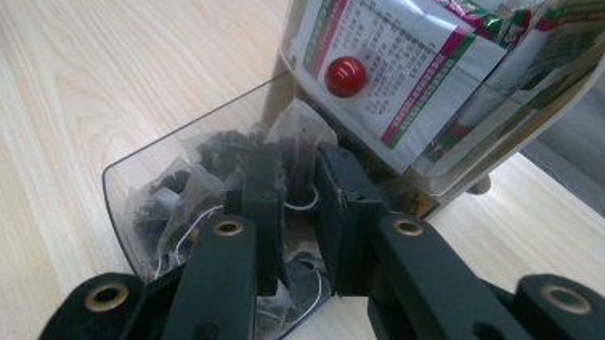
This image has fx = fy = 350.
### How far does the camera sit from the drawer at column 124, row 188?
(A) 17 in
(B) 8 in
B

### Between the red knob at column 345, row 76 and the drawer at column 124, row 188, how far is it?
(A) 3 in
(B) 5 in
B

